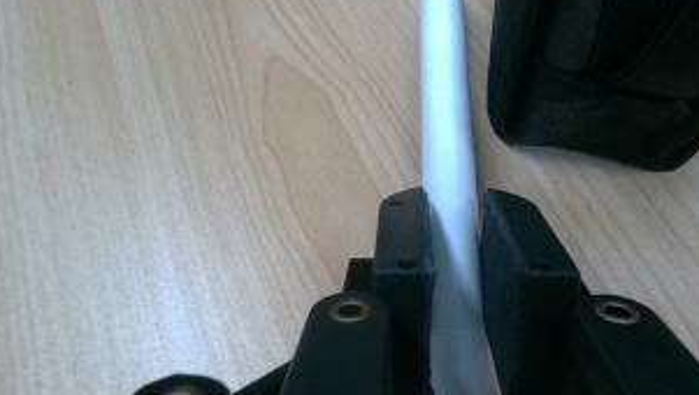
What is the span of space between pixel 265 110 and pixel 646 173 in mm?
111

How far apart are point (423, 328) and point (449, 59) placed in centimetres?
8.3

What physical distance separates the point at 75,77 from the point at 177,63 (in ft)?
0.103

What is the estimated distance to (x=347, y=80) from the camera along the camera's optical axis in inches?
6.23

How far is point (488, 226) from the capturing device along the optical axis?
92mm

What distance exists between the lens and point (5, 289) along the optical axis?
0.434 feet

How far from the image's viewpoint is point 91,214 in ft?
0.463

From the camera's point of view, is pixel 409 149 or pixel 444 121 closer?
pixel 444 121

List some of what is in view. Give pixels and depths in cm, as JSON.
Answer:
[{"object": "black pouch", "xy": [658, 38], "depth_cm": 8.3}, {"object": "white pen", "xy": [447, 108], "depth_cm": 12.2}]

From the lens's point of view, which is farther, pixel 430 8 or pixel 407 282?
pixel 430 8

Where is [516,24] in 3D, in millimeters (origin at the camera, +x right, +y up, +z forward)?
(37, 38, 107)

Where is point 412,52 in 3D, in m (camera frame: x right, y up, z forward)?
(0.021, 0.047, 0.162)

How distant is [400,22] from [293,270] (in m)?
0.093

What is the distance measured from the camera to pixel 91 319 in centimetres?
12.6

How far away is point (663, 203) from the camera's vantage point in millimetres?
127

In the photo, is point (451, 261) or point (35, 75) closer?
point (451, 261)

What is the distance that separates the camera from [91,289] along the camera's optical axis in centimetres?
13.0

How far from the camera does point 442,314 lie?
0.302 feet
